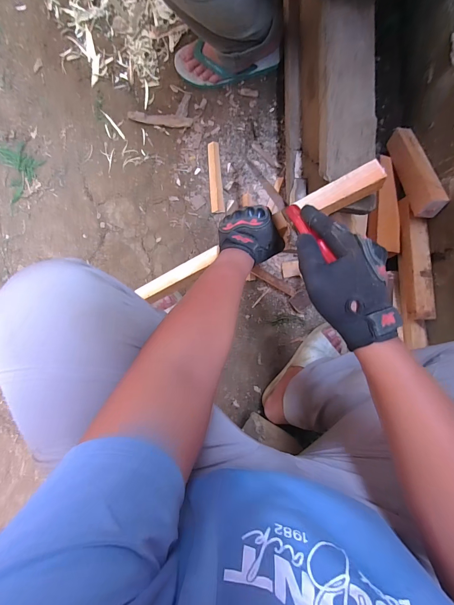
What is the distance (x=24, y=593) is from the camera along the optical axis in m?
0.140

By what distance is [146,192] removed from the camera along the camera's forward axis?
0.784 m

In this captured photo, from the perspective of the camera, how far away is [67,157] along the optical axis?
2.636ft

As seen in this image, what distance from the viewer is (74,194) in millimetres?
805

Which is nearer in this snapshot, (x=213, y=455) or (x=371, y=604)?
(x=371, y=604)

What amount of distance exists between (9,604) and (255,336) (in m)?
0.669

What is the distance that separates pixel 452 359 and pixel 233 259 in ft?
1.080

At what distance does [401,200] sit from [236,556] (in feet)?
2.416

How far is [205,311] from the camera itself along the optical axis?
353mm

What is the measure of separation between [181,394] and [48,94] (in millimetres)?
941

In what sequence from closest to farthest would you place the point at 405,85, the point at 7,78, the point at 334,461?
the point at 334,461
the point at 405,85
the point at 7,78

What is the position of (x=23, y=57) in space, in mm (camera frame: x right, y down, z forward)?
(-546, -658, 782)

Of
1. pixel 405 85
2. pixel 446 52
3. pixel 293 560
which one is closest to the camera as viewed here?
pixel 293 560

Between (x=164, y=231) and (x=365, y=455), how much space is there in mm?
663

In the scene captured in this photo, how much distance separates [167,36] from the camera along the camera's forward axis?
73.5 cm

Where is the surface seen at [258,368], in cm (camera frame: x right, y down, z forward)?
(8.4, 17.7, 78.2)

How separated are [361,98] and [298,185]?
185mm

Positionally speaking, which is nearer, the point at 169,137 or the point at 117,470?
the point at 117,470

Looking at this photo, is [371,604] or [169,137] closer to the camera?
[371,604]

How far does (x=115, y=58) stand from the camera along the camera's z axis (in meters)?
0.759

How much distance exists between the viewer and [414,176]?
63.5cm

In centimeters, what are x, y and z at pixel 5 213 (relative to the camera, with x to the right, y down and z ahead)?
(-61.6, -24.8, 81.1)

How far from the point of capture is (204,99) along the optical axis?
0.760 meters
